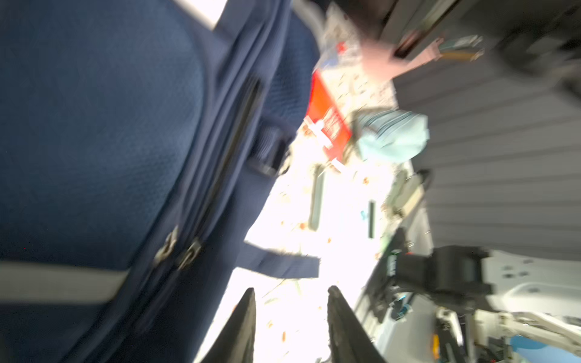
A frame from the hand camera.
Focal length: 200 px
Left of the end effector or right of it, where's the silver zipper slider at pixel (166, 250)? left
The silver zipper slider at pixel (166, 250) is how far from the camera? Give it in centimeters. 10.1 centimeters
